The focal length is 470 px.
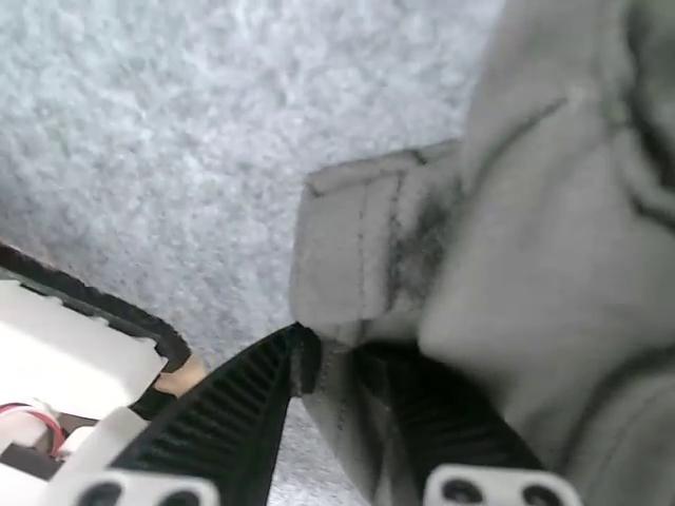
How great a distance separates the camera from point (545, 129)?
0.07 m

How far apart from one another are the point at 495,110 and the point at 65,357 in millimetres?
125

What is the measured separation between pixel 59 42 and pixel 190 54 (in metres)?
0.03

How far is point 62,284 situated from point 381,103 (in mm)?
112

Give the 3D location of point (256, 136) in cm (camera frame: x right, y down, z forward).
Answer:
(-1.7, -2.1, 8.6)

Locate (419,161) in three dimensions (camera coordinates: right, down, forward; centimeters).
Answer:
(1.2, -1.5, 7.9)

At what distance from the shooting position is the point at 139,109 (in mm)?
91

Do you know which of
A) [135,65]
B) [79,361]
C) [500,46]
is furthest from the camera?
[79,361]

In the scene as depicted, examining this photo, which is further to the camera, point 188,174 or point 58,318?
point 58,318

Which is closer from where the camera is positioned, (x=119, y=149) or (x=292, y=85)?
(x=292, y=85)

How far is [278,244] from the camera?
0.333 ft

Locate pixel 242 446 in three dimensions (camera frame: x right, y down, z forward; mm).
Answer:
(-19, 35, 85)

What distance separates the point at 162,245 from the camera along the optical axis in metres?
0.11

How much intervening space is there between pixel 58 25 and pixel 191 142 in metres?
0.03

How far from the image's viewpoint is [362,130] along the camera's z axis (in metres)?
0.08

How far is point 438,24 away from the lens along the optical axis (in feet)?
0.21

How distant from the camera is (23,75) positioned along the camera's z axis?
9.5cm

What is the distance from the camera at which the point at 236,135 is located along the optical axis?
0.09 m

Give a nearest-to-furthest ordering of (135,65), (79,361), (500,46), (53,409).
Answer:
(500,46) < (135,65) < (79,361) < (53,409)

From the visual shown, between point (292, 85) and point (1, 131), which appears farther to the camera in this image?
point (1, 131)

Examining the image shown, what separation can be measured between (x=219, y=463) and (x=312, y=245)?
0.04m

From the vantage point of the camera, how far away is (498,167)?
0.07 m
